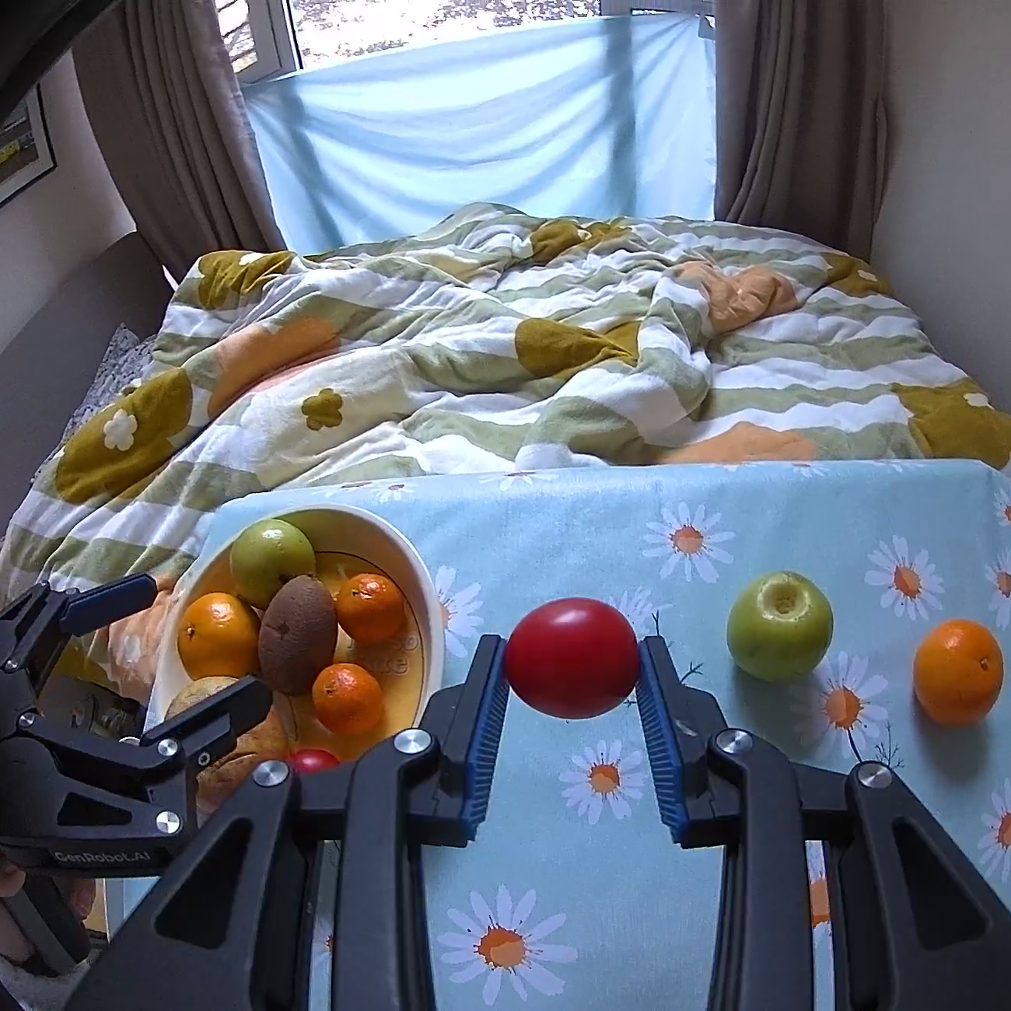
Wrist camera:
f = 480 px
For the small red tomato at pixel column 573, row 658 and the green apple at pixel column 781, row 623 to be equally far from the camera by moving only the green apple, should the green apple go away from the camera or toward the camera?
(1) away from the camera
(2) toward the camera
(2)
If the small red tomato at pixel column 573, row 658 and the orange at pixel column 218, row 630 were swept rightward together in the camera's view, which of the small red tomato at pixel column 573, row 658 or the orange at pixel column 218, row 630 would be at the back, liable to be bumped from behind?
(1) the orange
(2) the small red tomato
(1)
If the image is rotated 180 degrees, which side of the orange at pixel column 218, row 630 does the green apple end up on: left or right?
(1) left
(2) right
(1)
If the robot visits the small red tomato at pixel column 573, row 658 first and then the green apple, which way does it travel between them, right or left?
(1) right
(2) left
(1)
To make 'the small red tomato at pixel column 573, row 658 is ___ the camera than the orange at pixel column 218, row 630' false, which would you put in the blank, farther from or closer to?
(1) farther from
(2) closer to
(1)
